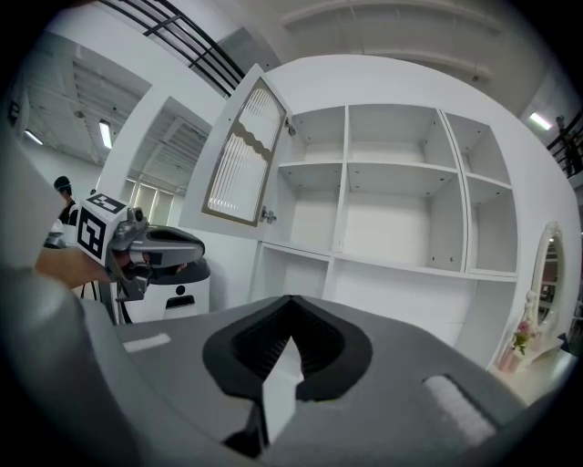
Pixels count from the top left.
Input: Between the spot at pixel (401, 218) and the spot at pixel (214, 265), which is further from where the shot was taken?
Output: The spot at pixel (214, 265).
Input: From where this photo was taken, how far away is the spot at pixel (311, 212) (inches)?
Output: Around 27.1 inches.
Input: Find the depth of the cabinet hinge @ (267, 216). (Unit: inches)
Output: Around 20.4 inches.
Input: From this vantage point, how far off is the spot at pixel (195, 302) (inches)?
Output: Around 24.9 inches.
